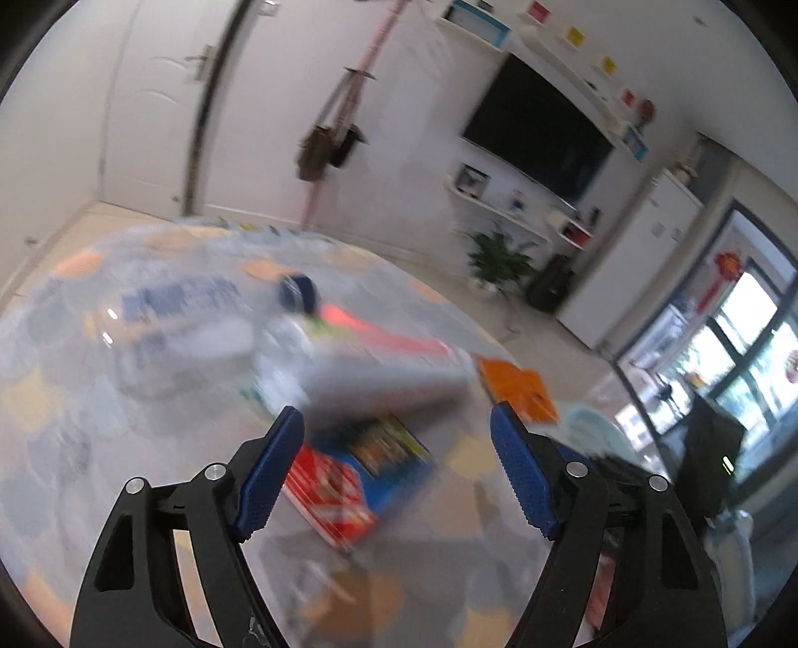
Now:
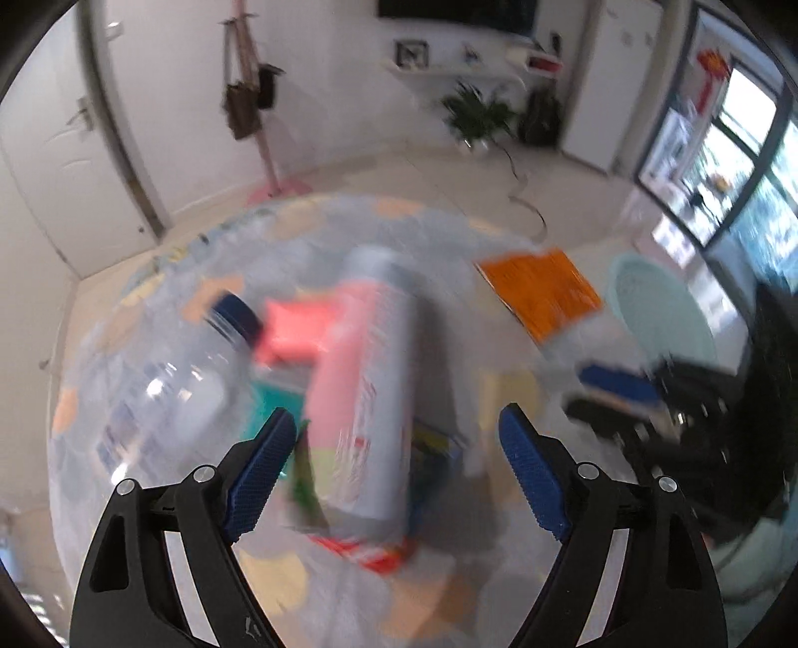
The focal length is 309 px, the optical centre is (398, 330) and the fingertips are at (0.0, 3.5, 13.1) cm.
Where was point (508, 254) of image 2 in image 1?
[499, 359]
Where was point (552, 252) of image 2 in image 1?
[531, 371]
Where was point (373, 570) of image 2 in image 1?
[331, 534]
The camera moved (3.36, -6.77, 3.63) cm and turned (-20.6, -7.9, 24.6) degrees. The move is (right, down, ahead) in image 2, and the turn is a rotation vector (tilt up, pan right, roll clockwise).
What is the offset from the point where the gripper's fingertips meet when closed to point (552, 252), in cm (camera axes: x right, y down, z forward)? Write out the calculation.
Same point in image 1: (531, 371)
Lens distortion: too large to triangulate
Depth ≈ 25.5 cm
Right of the camera ≈ 14.4 cm
Down from the camera ≈ -7.3 cm
Offset = (right, down, depth) - fingertips = (14.4, -7.3, 25.5) - (0.0, 3.5, 13.1) = (14.4, -10.8, 12.4) cm
Would closing now pinch that exact spot? no
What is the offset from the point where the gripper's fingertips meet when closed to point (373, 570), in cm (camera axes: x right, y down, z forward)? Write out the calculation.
Same point in image 1: (331, 534)
Lens distortion: too large to triangulate
Depth ≈ 11.5 cm
Right of the camera ≈ -1.2 cm
Down from the camera ≈ 11.6 cm
Offset = (right, down, depth) - fingertips = (-1.2, 11.6, 11.5) - (0.0, 3.5, 13.1) = (-1.2, 8.1, -1.6) cm
Would closing now pinch that exact spot? no
